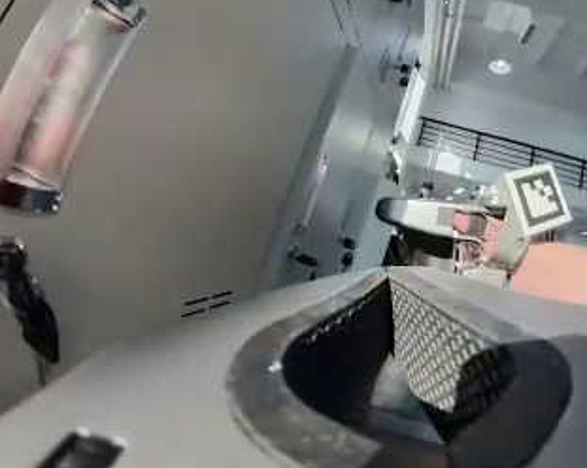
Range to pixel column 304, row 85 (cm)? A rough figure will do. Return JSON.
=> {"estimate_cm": 27}
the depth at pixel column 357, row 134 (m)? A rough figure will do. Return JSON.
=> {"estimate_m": 0.49}
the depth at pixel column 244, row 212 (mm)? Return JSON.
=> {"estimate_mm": 277}
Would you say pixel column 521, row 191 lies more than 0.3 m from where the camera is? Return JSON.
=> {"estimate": false}
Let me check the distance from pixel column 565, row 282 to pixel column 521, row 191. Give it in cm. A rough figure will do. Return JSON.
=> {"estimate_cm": 11}
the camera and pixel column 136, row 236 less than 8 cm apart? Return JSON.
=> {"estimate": false}
